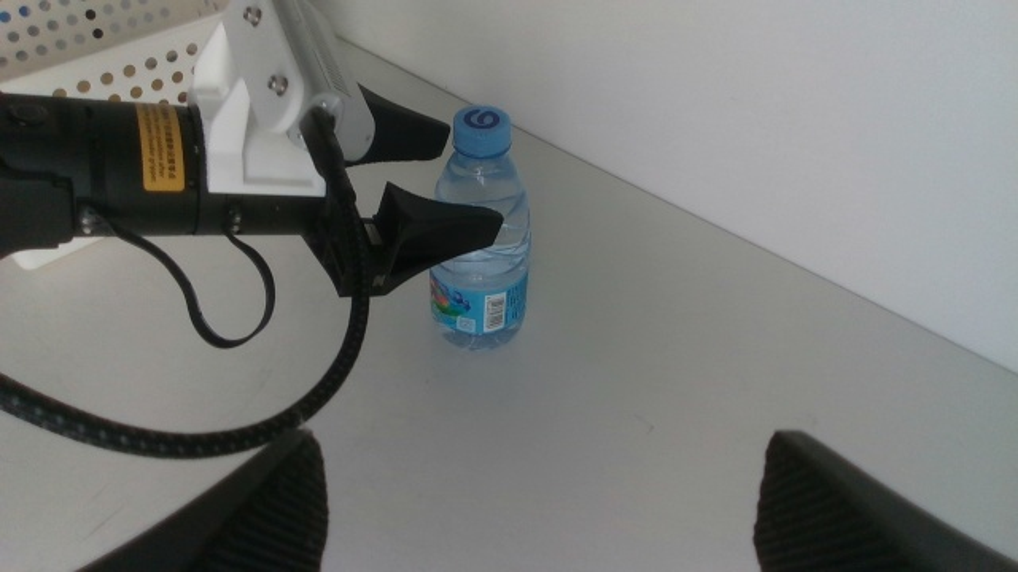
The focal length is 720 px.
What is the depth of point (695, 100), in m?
0.55
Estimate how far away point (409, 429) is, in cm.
44.3
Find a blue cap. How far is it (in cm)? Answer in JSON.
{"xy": [482, 126], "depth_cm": 39.4}
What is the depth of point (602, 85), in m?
0.60
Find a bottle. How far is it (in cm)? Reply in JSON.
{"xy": [479, 280], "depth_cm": 44.0}
